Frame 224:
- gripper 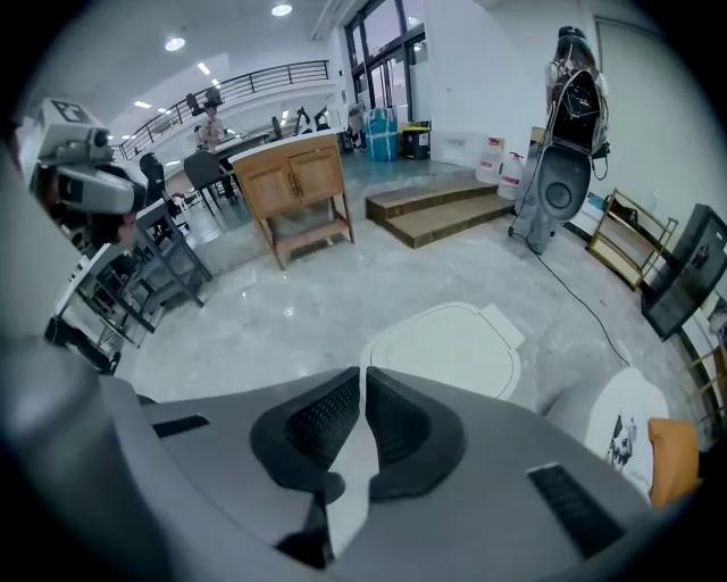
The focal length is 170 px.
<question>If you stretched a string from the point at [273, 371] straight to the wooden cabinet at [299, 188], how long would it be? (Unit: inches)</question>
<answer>38.2</answer>
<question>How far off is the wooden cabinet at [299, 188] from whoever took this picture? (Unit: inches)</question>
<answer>34.4</answer>
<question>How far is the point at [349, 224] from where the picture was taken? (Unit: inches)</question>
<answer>47.5</answer>
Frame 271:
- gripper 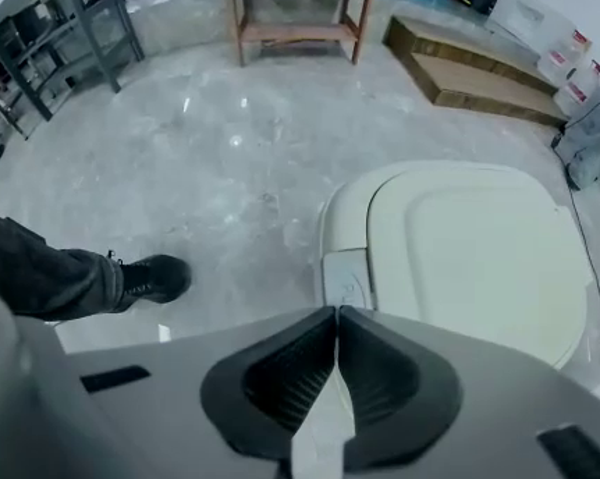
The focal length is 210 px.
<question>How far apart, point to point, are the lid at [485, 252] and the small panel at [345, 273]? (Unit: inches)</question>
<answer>3.9</answer>
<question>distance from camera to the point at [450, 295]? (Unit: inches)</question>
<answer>4.4</answer>
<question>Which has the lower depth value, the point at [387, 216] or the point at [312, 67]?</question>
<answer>point at [387, 216]</answer>
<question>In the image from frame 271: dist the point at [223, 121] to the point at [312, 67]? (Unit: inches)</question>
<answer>20.9</answer>
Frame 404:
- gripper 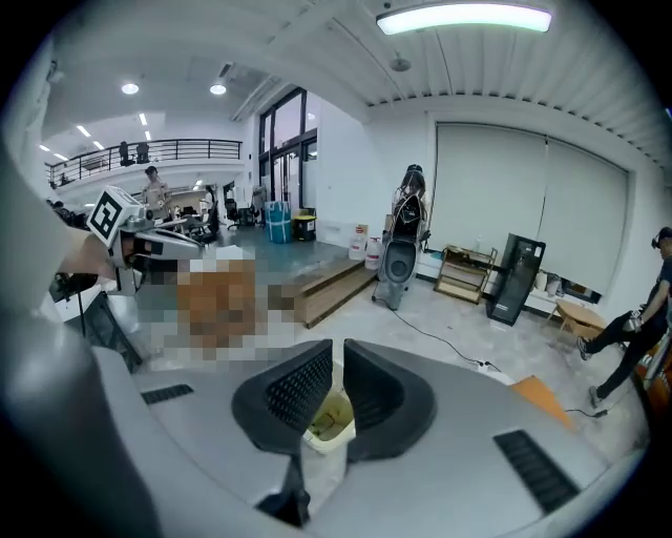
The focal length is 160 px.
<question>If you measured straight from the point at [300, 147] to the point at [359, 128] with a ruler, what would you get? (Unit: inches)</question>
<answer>80.1</answer>
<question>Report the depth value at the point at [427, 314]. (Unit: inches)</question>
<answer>67.5</answer>
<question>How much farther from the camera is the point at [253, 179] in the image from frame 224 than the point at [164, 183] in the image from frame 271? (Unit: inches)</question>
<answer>4.1</answer>
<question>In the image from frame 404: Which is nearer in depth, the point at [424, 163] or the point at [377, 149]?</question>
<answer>point at [424, 163]</answer>
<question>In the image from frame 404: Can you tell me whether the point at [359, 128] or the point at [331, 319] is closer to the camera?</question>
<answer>point at [331, 319]</answer>
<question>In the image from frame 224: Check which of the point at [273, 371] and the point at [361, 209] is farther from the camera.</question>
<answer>point at [361, 209]</answer>
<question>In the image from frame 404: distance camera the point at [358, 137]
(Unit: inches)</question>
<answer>98.8</answer>
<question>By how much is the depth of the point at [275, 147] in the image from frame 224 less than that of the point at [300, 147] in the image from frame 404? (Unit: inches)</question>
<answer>119.9</answer>
